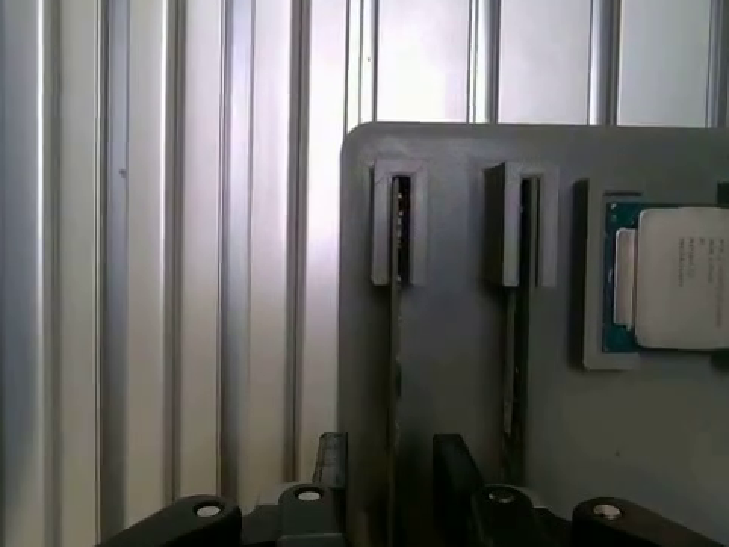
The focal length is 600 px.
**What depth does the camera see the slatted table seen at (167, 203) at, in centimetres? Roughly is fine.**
19 cm

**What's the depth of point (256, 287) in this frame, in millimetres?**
196 mm

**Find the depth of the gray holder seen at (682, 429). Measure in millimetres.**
194 mm

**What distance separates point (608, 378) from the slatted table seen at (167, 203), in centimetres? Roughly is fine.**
15 cm

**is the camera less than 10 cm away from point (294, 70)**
no

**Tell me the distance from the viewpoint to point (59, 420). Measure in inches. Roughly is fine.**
8 in

